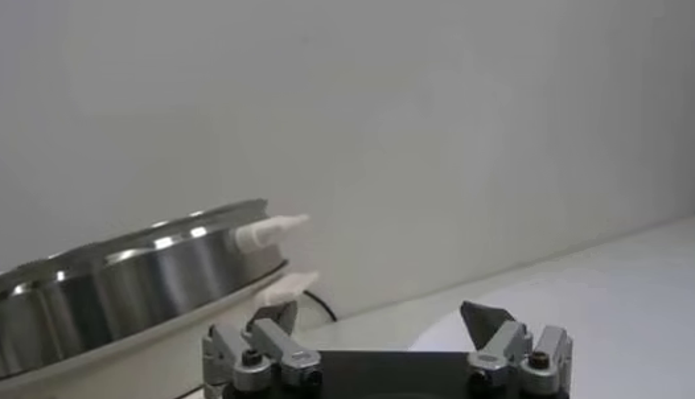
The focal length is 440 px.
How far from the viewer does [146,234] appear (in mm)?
345

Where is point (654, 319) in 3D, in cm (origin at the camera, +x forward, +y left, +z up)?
(36.7, -26.7, -10.4)

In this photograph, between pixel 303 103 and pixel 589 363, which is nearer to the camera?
pixel 589 363

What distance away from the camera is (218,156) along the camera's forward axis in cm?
76.2

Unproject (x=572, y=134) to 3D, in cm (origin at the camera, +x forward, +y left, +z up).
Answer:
(68.4, -35.7, 10.4)

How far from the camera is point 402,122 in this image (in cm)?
71.5

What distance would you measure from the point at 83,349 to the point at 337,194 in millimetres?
471

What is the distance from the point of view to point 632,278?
46.0cm

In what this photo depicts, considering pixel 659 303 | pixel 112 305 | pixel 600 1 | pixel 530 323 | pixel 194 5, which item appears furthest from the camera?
pixel 194 5

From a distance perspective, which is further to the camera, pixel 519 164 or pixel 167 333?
pixel 519 164

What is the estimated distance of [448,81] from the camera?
701mm

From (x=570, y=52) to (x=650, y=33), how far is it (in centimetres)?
12.1

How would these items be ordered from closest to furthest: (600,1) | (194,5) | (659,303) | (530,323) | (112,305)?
(112,305) < (659,303) < (530,323) < (600,1) < (194,5)

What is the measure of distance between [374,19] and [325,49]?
0.09 meters

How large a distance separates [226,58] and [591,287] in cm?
64.1

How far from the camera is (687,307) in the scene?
36.4cm

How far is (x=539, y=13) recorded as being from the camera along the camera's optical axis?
0.68 metres

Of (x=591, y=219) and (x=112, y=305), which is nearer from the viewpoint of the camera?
(x=112, y=305)

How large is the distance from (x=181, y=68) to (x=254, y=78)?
130 mm

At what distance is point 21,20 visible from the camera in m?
0.79

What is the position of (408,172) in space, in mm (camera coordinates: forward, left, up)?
(721, -101, 44)

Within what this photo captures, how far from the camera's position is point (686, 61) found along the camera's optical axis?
655 millimetres

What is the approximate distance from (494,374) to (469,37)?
651mm
